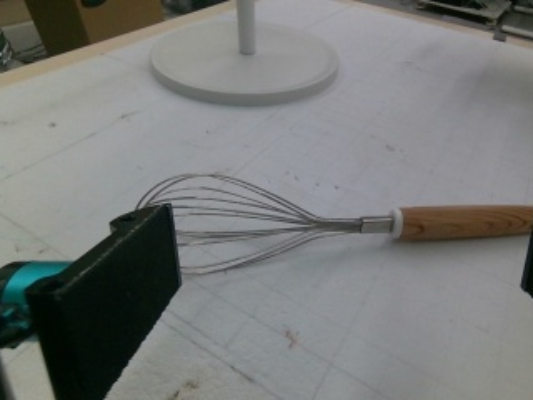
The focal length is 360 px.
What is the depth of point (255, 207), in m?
0.243
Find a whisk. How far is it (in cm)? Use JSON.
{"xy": [235, 212], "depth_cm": 23.7}
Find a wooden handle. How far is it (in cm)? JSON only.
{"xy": [455, 220], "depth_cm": 22.5}
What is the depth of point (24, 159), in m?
0.260
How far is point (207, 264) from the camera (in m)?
0.204
